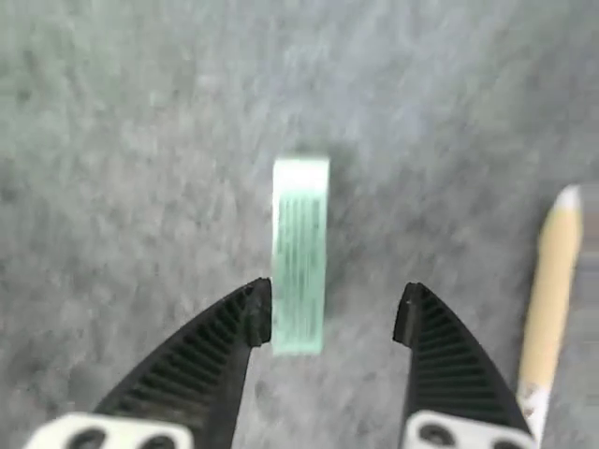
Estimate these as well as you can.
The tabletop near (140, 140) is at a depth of 13 centimetres.
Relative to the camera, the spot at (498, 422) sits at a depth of 8 centimetres.
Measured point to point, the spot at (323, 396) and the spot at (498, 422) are 8 centimetres apart.
